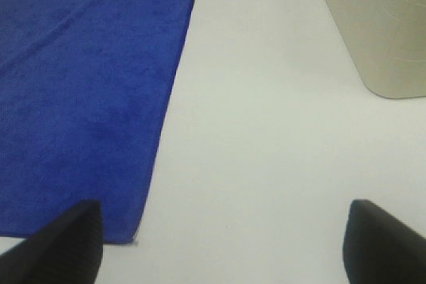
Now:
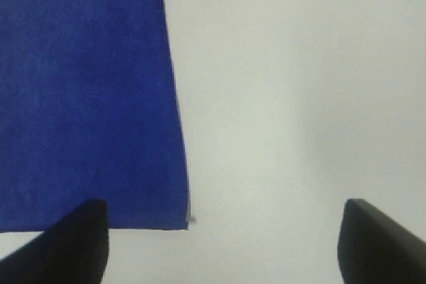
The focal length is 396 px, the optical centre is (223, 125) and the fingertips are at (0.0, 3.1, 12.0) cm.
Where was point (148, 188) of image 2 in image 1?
[109, 213]
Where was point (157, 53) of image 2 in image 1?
[152, 133]
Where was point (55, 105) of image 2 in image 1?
[60, 148]
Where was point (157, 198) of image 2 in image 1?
[114, 222]
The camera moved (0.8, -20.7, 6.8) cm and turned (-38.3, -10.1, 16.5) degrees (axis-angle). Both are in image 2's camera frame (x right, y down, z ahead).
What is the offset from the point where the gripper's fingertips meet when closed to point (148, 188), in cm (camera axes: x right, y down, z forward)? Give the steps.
Match in image 1: (109, 213)
Lens distortion: small
Corrected for the turn = (109, 213) rotated by (38.3, 10.1, -16.5) degrees = (169, -40)
Parallax in y = -40 - 188 = -228 px
Pixels from centre = -40 - 125 = -165 px
Depth = (focal length * move down - pixels from centre * move ahead) / parallax = (396 * (-20.7) - (-165) * 6.8) / (-228) = (-8197.2 - (-1122)) / (-228) = -7075.2 / (-228) = 31.0 cm
Right of the camera = (x - centre x) * depth / focal length = (148 - 223) * 31.0 / 396 = -5.9 cm
Down from the camera = (y - centre y) * depth / focal length = (188 - 125) * 31.0 / 396 = 4.9 cm
From the fingertips = (right, down, depth) - fingertips = (-5.9, 4.9, 31.0) - (0.0, 3.1, 12.0) = (-5.9, 1.8, 19.0) cm
Between the fingers? no
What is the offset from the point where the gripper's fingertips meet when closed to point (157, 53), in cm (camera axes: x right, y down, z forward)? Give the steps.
Match in image 1: (152, 133)
Lens distortion: small
Corrected for the turn = (152, 133) rotated by (38.3, 10.1, -16.5) degrees = (178, -152)
Parallax in y = -152 - 53 = -205 px
Pixels from centre = -152 - 125 = -277 px
Depth = (focal length * move down - pixels from centre * move ahead) / parallax = (396 * (-20.7) - (-277) * 6.8) / (-205) = (-8197.2 - (-1883.6)) / (-205) = -6313.6 / (-205) = 30.8 cm
Right of the camera = (x - centre x) * depth / focal length = (157 - 223) * 30.8 / 396 = -5.1 cm
Down from the camera = (y - centre y) * depth / focal length = (53 - 125) * 30.8 / 396 = -5.6 cm
From the fingertips = (right, down, depth) - fingertips = (-5.1, -5.6, 30.8) - (0.0, 3.1, 12.0) = (-5.1, -8.7, 18.8) cm
Between the fingers? no
